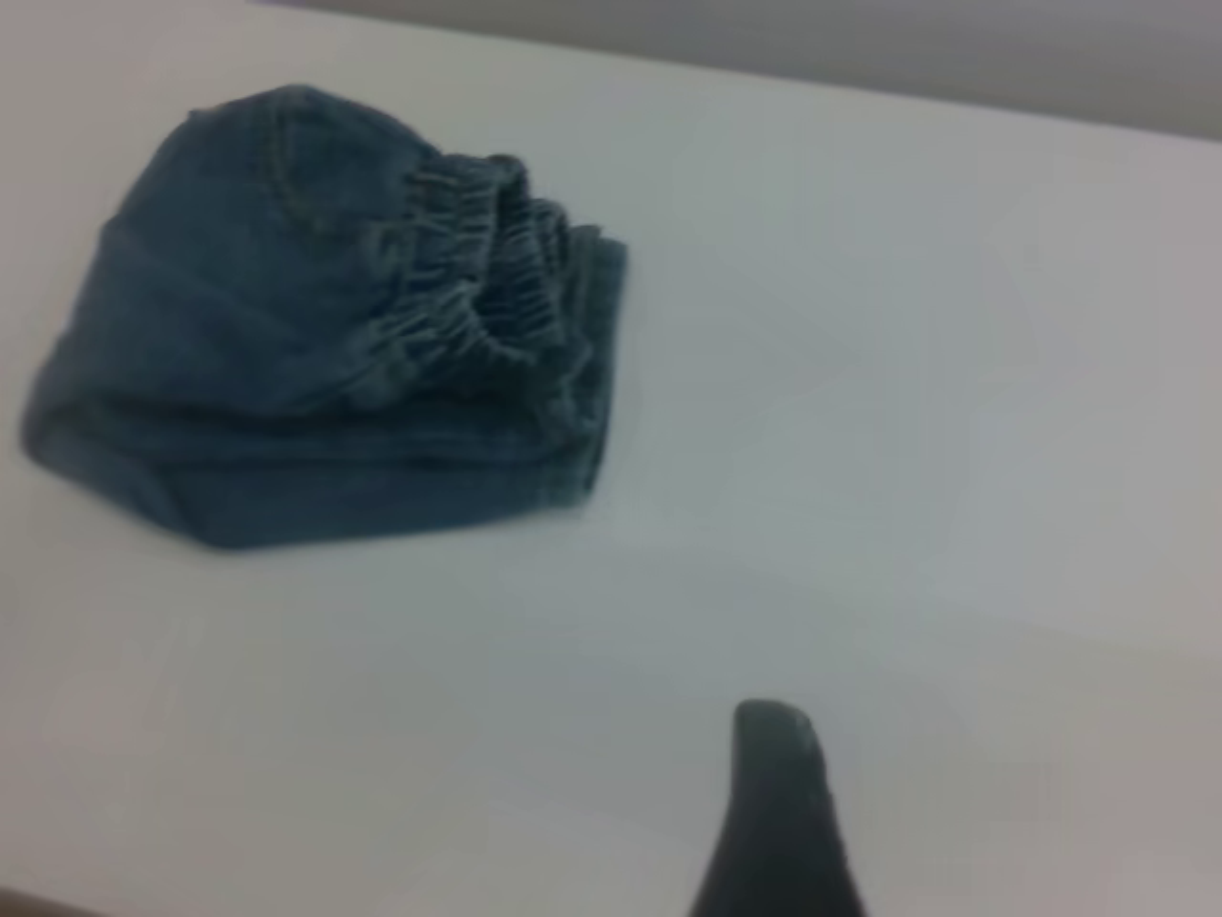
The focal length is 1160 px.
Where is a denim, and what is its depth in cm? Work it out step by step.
Pixel: (337, 333)
Edge pixels: (96, 259), (605, 435)
Apparent span = √((605 - 96)² + (435 - 259)²) = 539 px
Actual span ≈ 26.3 cm
Depth = focal length × actual span / apparent span = 1160 × 26.3 / 539 = 56.6 cm
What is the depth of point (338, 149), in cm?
56.3
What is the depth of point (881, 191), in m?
0.684
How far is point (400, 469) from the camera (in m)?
0.545
